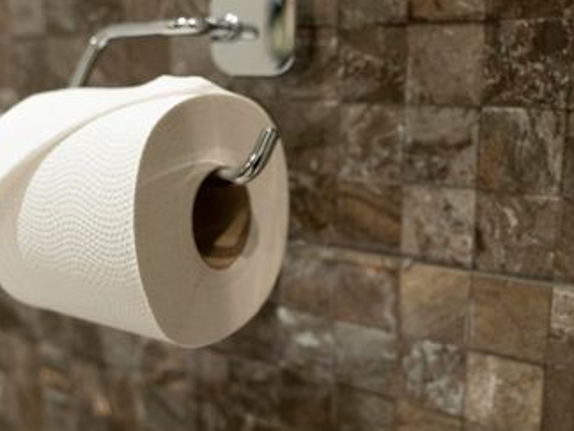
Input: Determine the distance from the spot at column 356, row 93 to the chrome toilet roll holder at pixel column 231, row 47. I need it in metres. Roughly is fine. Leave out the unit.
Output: 0.06
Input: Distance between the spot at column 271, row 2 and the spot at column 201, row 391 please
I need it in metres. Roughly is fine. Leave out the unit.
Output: 0.21
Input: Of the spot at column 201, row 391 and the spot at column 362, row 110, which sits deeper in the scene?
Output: spot at column 201, row 391
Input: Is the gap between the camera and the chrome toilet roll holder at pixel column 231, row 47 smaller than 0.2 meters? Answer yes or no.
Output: no
